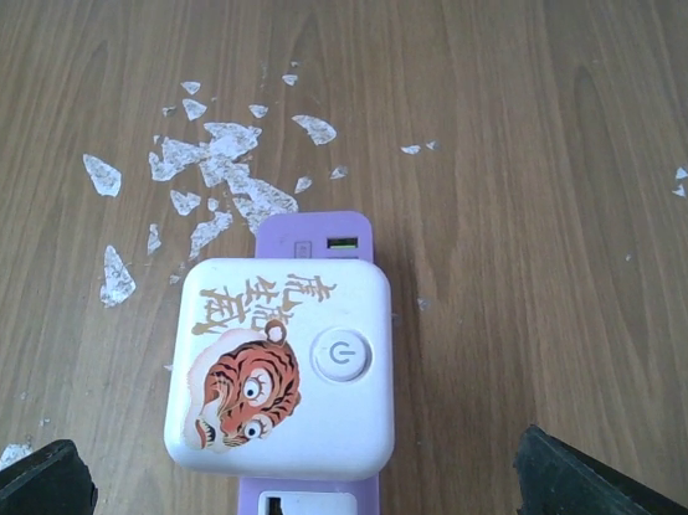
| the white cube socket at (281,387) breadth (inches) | 2.2 |
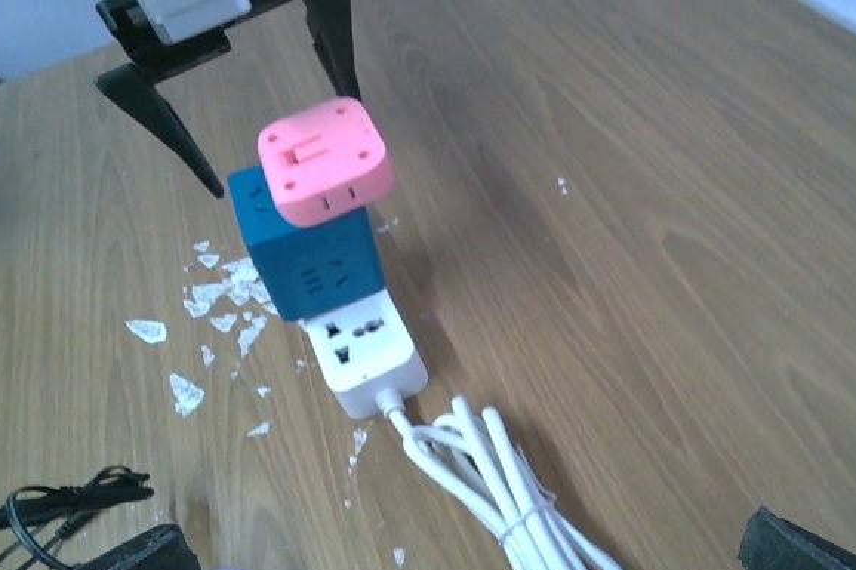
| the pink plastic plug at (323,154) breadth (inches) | 2.2 |
